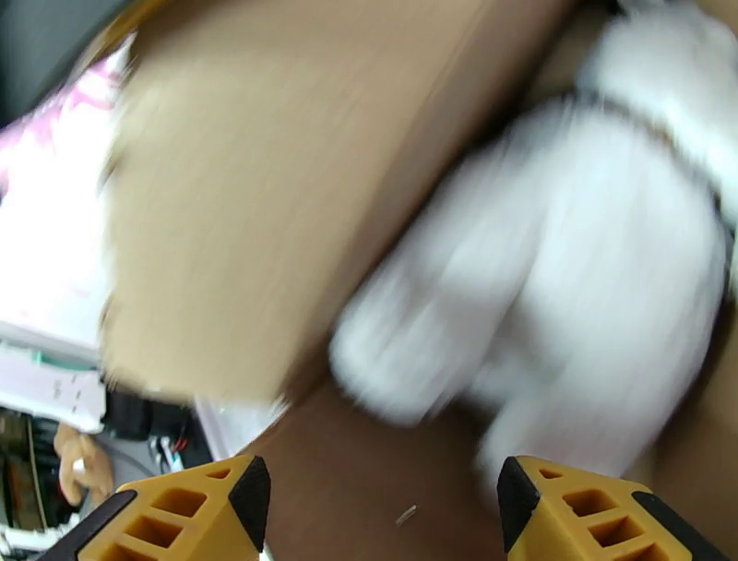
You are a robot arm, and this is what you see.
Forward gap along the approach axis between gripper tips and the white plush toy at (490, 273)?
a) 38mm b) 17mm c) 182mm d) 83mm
a)
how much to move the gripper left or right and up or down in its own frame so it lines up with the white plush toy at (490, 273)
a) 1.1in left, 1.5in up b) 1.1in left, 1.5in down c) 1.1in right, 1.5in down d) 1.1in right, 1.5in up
d)
